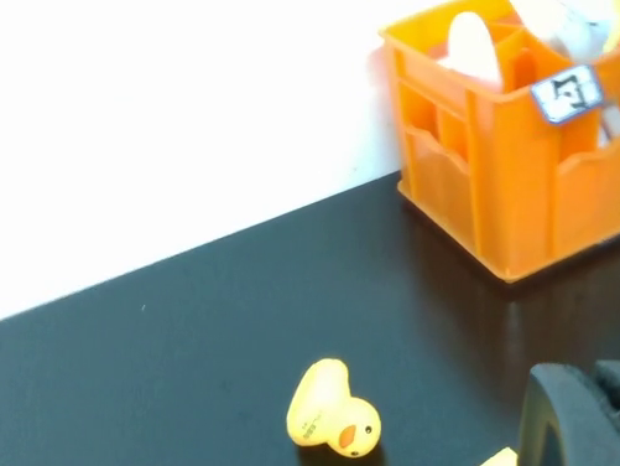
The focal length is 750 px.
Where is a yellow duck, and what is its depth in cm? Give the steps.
Pixel: (332, 410)
Endpoints: (293, 396), (379, 416)
Size in the image = sqrt((379 - 293)**2 + (416 - 396)**2) = 88 px
True size ~ 4.6 cm
Distance from the camera = focal length * true size / size in the image = 750 * 4.6 / 88 = 39.2 cm
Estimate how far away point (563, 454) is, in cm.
8.7
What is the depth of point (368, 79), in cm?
56.9
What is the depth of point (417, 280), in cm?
50.4
